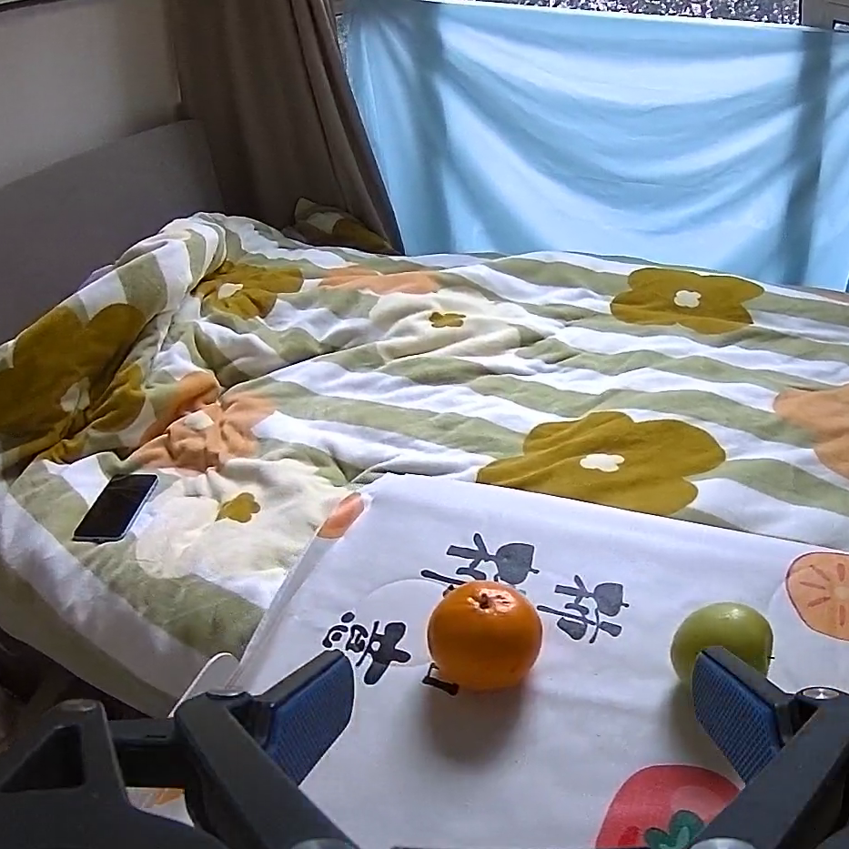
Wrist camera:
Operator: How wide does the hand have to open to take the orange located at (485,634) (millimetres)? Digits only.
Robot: 60
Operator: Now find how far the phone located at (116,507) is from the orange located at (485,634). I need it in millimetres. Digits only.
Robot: 674
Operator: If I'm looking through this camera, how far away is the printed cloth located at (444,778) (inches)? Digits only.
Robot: 12.4
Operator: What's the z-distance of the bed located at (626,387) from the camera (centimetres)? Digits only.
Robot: 97.0
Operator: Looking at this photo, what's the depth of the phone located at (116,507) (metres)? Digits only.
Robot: 0.773
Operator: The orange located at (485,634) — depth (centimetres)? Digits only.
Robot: 33.6
